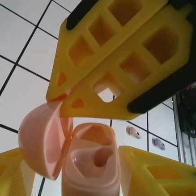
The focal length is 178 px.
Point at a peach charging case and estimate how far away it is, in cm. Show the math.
Position in the image: (91, 160)
Opposite edges: (20, 149), (116, 149)
Size in the image = 116 - 20 = 96 px
Physical size ≈ 3.9 cm
Depth = focal length * physical size / size in the image = 178 * 3.9 / 96 = 7.2 cm
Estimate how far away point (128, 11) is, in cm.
6.8
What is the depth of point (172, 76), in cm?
5.9
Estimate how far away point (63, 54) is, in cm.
7.8
